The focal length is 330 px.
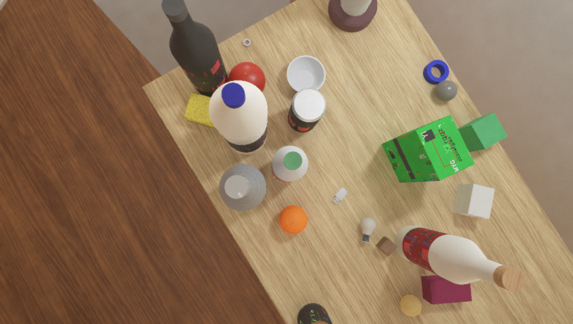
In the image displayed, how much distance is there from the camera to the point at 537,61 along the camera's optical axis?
84.8cm

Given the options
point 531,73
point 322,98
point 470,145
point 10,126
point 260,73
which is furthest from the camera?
point 10,126

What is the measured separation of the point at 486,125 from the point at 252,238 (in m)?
0.55

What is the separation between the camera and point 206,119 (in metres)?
0.69

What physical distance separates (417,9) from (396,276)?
90.1cm

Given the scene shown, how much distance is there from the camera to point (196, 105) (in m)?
0.69

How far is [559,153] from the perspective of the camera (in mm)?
942

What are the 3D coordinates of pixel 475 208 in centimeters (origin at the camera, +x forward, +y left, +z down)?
(68.6, -39.3, 9.6)

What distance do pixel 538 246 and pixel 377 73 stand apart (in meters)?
0.54

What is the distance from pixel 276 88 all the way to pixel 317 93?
149 millimetres

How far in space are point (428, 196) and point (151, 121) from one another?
124.1cm

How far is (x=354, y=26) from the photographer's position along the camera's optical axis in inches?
28.71

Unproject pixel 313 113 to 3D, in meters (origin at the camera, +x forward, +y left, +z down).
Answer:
(0.614, -0.051, -0.091)

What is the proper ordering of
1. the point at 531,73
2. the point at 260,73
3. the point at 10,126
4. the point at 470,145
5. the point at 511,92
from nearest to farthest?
1. the point at 260,73
2. the point at 470,145
3. the point at 531,73
4. the point at 511,92
5. the point at 10,126

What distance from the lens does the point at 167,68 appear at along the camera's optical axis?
4.526 feet

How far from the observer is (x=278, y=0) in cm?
138.4

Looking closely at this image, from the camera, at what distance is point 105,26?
1.53m

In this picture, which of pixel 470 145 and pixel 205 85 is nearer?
pixel 205 85

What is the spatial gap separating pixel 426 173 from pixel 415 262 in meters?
0.18

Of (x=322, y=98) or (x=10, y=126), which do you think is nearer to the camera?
(x=322, y=98)

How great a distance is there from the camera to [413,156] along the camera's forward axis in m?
0.62

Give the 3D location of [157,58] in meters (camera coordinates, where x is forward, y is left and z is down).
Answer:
(1.268, 0.496, -0.400)
